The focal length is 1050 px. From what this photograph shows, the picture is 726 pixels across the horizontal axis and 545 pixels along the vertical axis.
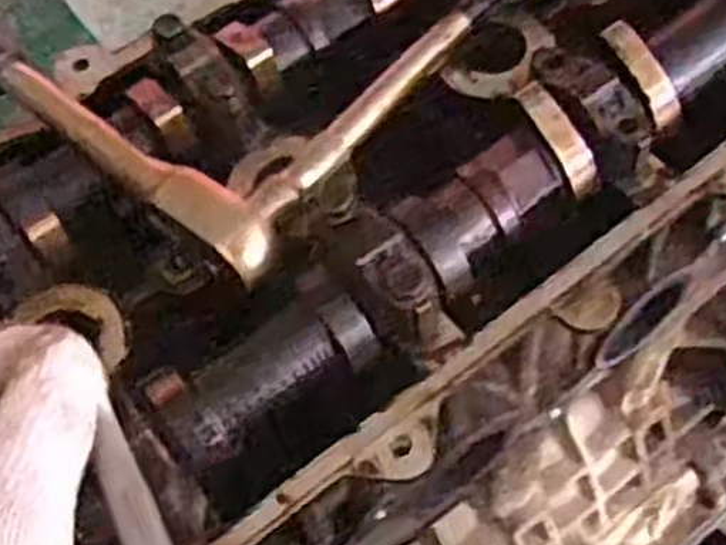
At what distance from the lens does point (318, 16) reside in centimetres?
36.3

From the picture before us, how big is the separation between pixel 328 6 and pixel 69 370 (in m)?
0.165

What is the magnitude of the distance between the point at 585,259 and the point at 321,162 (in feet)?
0.284

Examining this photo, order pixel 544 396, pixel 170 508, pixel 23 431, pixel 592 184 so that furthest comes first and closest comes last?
pixel 544 396
pixel 592 184
pixel 170 508
pixel 23 431

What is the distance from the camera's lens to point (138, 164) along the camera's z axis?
324 millimetres

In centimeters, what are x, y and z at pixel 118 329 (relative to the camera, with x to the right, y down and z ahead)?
(-7.5, 1.7, 32.4)

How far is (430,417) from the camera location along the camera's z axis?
0.301 metres

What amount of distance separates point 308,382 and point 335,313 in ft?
0.069

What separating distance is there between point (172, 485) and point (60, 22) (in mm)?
937

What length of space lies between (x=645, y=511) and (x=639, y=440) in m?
0.091

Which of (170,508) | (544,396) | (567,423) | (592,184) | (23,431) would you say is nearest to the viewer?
(23,431)

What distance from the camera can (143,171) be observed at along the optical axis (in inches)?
12.71

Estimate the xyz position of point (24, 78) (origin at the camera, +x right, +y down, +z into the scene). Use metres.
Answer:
(-0.110, -0.063, 0.341)

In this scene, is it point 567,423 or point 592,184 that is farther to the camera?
point 567,423

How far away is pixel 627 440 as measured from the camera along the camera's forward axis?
1.903 feet

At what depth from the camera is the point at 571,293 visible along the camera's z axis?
0.312 metres

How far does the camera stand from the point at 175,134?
0.335 meters

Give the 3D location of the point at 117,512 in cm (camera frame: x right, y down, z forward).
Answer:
(-6.1, 6.0, 26.4)

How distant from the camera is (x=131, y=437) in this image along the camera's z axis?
10.97 inches

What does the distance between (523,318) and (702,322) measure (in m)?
0.243

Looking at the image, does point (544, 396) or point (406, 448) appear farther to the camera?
point (544, 396)

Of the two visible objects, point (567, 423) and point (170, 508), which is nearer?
point (170, 508)

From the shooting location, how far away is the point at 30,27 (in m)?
1.112
